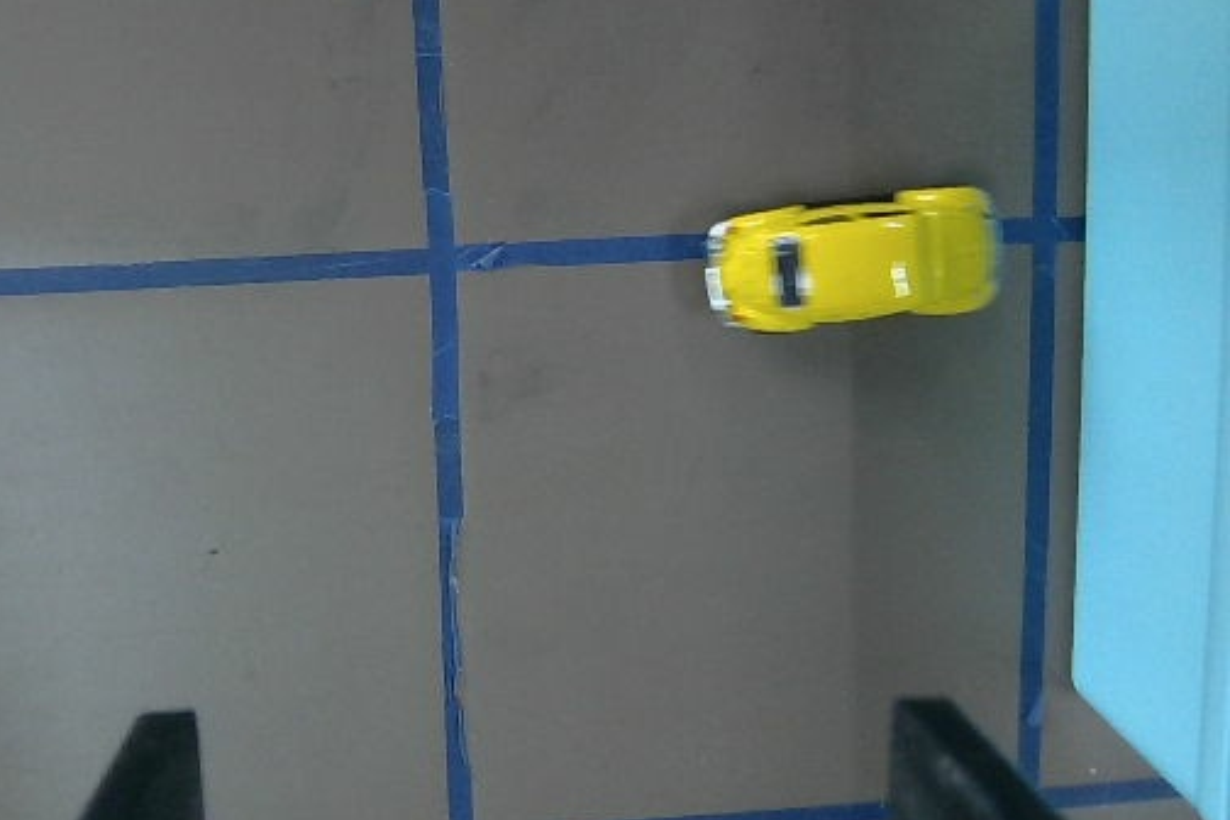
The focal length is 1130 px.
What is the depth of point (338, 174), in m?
0.427
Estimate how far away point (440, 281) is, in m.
0.435
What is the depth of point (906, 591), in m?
0.463
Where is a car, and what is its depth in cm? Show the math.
Pixel: (794, 269)
Opposite edges: (707, 276), (998, 245)
Size in the image = √((998 - 707)² + (276 - 245)²) = 293 px
Actual size ≈ 10.6 cm
Depth = focal length · actual size / size in the image = 1130 · 10.6 / 293 = 40.9 cm
